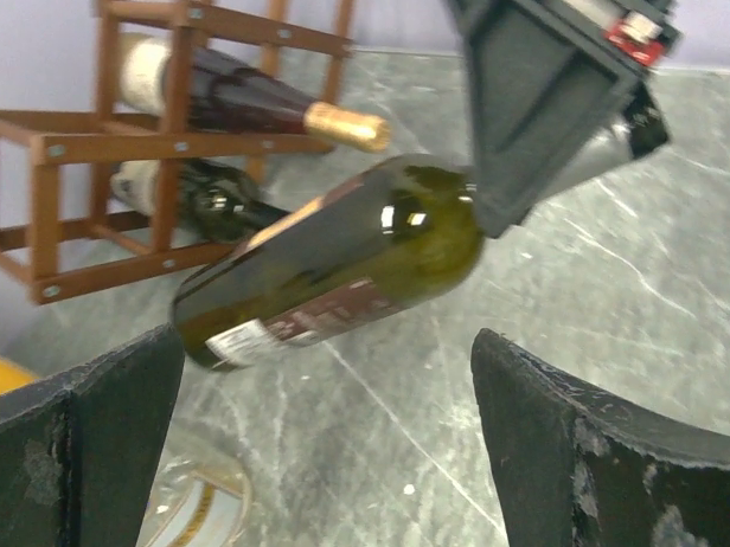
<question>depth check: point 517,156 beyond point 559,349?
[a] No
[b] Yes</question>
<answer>[a]</answer>
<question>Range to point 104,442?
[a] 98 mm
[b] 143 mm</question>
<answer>[a]</answer>
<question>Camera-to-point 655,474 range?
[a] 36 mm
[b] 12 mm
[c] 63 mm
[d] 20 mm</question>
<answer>[c]</answer>
